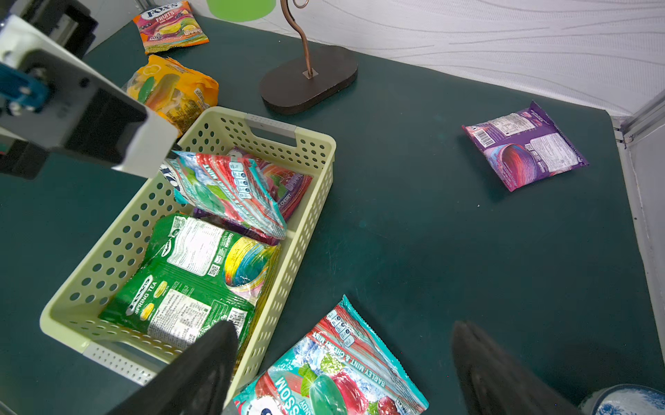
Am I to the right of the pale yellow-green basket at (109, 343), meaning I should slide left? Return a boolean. True
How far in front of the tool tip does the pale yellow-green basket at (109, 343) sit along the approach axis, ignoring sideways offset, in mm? 77 millimeters.
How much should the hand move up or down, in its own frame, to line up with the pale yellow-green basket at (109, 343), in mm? 122 millimeters down.
